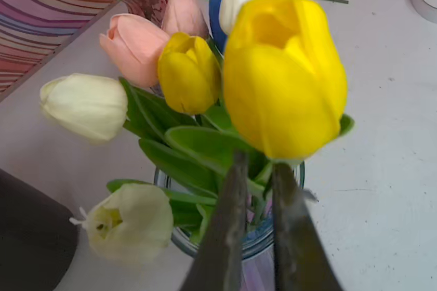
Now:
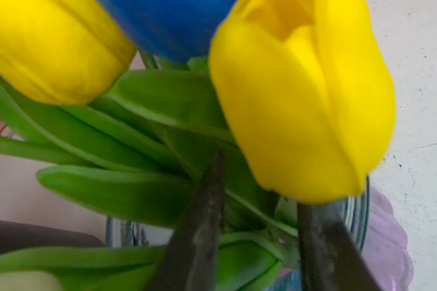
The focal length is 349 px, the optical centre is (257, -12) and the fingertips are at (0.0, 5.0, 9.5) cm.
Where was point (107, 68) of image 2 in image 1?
[209, 104]
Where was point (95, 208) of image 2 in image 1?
[157, 164]
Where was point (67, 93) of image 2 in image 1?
[192, 110]
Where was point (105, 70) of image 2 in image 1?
[208, 104]
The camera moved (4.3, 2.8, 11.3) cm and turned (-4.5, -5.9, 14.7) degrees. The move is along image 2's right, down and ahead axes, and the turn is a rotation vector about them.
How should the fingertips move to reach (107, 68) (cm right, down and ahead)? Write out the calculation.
Same point in image 1: (209, 104)
Lens distortion: small
Corrected for the turn = (209, 104) rotated by (4.5, 5.9, -14.7) degrees = (272, 78)
Disparity in x = 272 − 107 = 165 px
Pixels from centre = 272 − 257 = 15 px
Depth = (focal length × move right − pixels from centre × move ahead) / disparity = (349 × 4.3 − 15 × 11.3) / 165 = (1500.7 − 169.5) / 165 = 1331.2 / 165 = 8.1 cm
Right of the camera ≈ -3.5 cm
Down from the camera ≈ 1.7 cm
Offset = (right, down, depth) − fingertips = (-3.5, 1.7, 8.1) − (0.0, 5.0, 9.5) = (-3.5, -3.3, -1.4) cm
Is that point where the fingertips would close? no
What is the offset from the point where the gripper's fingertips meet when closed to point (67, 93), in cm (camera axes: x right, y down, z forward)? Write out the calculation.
Same point in image 1: (192, 110)
Lens distortion: small
Corrected for the turn = (192, 110) rotated by (4.5, 5.9, -14.7) degrees = (258, 87)
Disparity in x = 258 − 67 = 191 px
Pixels from centre = 258 − 257 = 1 px
Depth = (focal length × move right − pixels from centre × move ahead) / disparity = (349 × 4.3 − 1 × 11.3) / 191 = (1500.7 − 11.3) / 191 = 1489.4 / 191 = 7.8 cm
Right of the camera ≈ -4.3 cm
Down from the camera ≈ 2.2 cm
Offset = (right, down, depth) − fingertips = (-4.3, 2.2, 7.8) − (0.0, 5.0, 9.5) = (-4.3, -2.8, -1.7) cm
Is that point where the fingertips would close? no
